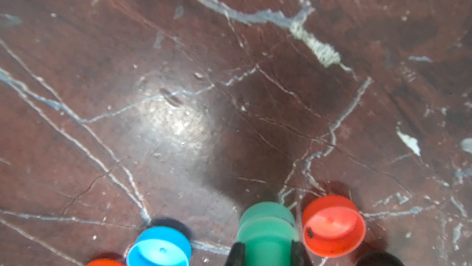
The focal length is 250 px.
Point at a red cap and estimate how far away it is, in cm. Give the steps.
Position in the image: (331, 220)
Opposite edges: (303, 227), (365, 224)
Size in pixels = sqrt((365 - 303)^2 + (227 - 224)^2) = 62 px
Real size ≈ 2.7 cm
Distance from the camera = focal length * real size / size in pixels = 250 * 2.7 / 62 = 10.9 cm
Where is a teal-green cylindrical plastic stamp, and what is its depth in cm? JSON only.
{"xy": [268, 234], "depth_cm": 9.4}
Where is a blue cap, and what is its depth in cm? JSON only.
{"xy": [159, 255], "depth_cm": 11.6}
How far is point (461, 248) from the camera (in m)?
0.121
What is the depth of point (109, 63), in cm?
8.5
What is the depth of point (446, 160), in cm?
10.2
